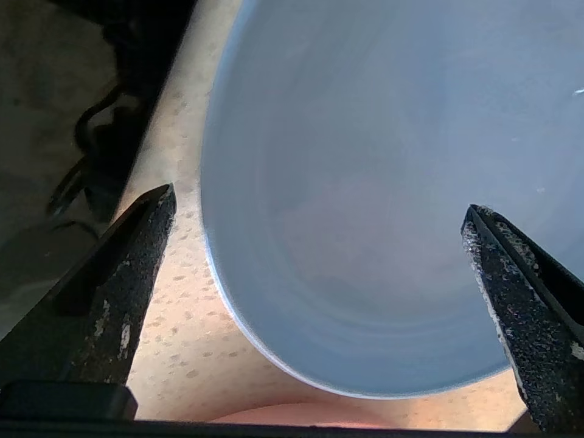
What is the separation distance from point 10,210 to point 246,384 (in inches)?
4.53

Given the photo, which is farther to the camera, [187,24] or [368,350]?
[368,350]

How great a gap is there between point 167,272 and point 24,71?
75mm

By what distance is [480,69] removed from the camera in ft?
0.49

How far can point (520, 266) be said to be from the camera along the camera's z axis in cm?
9.0

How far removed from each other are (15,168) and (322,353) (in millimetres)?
121

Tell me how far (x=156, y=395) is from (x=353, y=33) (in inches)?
6.16

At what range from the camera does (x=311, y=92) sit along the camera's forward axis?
0.13m

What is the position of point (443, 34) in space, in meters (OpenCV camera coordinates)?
(0.053, -0.064, 0.138)

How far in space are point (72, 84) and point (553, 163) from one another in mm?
193

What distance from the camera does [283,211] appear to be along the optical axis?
141 mm

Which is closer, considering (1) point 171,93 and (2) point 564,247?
(1) point 171,93

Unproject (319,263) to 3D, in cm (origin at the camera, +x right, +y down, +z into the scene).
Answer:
(1.1, 1.7, 15.4)

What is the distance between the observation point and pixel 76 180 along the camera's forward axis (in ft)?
0.41

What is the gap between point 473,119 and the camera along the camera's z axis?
0.513 ft

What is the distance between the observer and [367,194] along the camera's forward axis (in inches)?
5.99

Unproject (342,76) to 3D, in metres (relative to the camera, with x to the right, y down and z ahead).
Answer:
(0.017, -0.047, 0.132)

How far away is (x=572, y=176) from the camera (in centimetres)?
18.4

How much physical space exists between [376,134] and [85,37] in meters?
0.10

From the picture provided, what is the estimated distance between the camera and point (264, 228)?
0.14 meters
